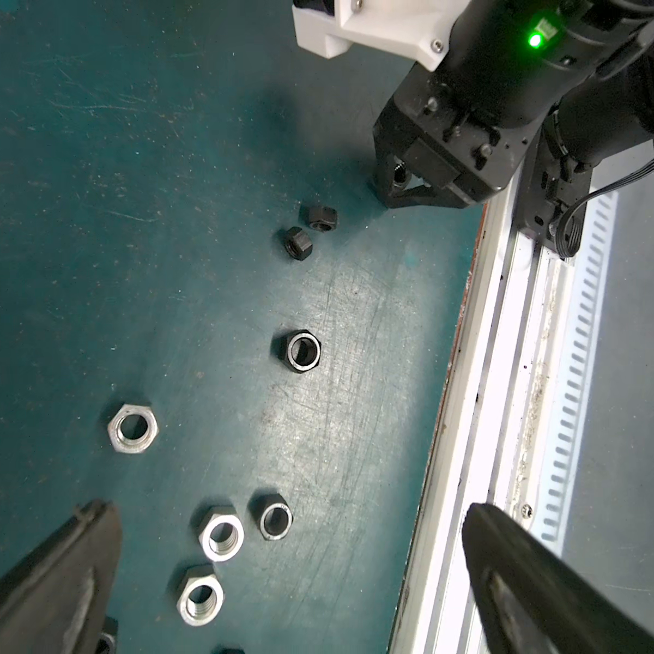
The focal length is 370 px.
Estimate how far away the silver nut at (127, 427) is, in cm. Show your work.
Actual span ~ 2.5 cm
Endpoints: (108, 426), (157, 431)
Span in the image = sqrt((157 - 108)**2 + (431 - 426)**2) = 49 px
Depth = focal length * actual span / span in the image = 370 * 2.5 / 49 = 18.9 cm
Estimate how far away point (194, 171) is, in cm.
22.3
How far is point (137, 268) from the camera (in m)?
0.210
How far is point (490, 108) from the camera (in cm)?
16.9
